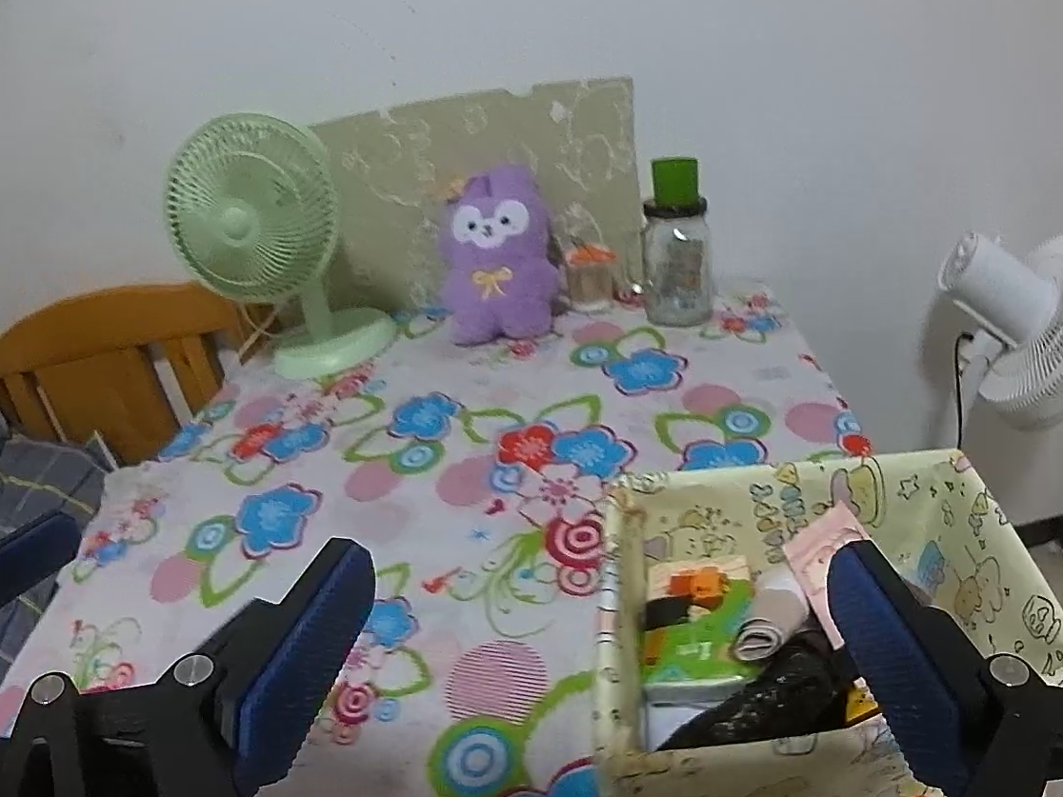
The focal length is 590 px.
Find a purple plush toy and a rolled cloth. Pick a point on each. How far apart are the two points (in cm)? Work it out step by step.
Purple plush toy: at (497, 267), depth ≈ 64.0 cm
Rolled cloth: at (769, 636), depth ≈ 21.2 cm
Offset across the image ≈ 29.3 cm
Depth offset = 64.0 − 21.2 = 42.8 cm
Distance = √(offset across the image² + depth offset²) = √(29.3² + 42.8²) = 51.9 cm
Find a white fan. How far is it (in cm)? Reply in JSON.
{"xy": [1033, 322], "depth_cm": 59.4}
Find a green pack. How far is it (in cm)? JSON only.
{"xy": [691, 660], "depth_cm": 24.0}
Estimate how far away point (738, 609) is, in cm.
25.4
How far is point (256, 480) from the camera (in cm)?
46.6
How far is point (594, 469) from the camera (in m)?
0.449
